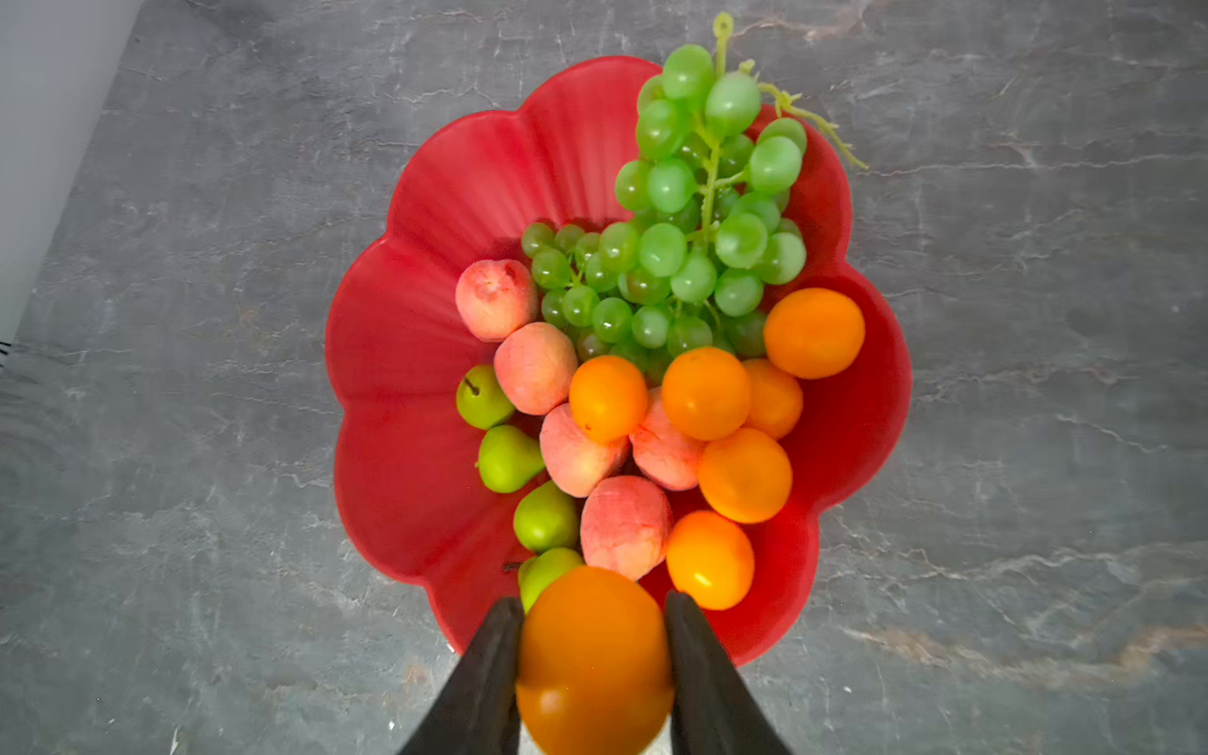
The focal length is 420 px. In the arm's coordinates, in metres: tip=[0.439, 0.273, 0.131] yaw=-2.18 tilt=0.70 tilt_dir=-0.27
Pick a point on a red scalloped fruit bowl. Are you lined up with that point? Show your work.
Red scalloped fruit bowl: pixel (450, 195)
Spot straight below the gripper: (594, 618)
Gap right in the image ≈ -0.101 m
Gap up in the image ≈ 0.162 m
Image right, in the arm's axes = (cos(yaw), sin(yaw)) = (cos(-2.18), sin(-2.18)) = (-0.572, -0.820)
Image up, in the arm's axes = (-sin(yaw), cos(yaw)) = (0.820, -0.572)
Move = gap right × image right + gap up × image up = -0.101 × (-0.572, -0.820) + 0.162 × (0.820, -0.572) = (0.191, -0.010) m
Goal = tip + move = (0.439, 0.273) + (0.191, -0.010) = (0.630, 0.263) m
Length of the move = √(0.191² + (-0.010)²) = 0.191 m
Lined up (within 0.02 m)? 0.191 ≥ 0.02, so no
